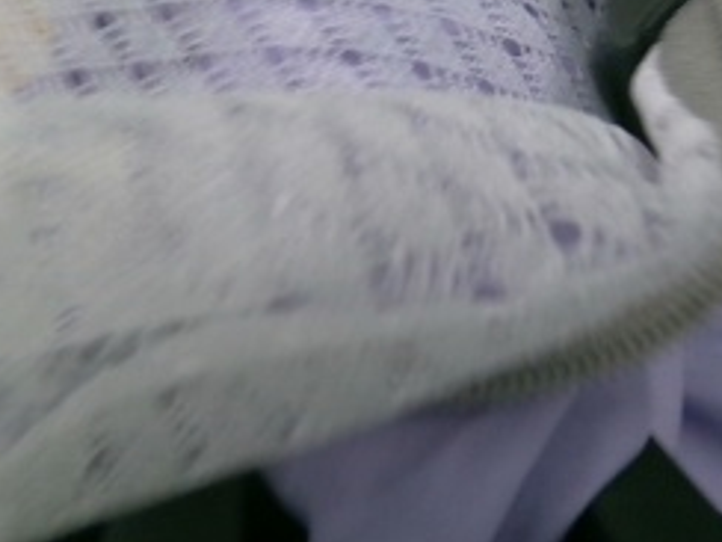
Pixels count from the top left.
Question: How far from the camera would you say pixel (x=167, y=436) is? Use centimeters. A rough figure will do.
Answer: The depth is 7 cm.

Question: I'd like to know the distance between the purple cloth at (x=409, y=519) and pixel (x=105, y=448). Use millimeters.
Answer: Close to 33 mm.

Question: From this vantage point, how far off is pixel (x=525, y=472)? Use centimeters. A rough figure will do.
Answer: Depth: 7 cm.

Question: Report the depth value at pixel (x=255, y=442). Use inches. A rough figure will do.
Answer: Around 3 in.

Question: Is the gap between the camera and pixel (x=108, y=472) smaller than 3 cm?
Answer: no

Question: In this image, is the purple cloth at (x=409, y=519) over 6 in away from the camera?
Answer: no

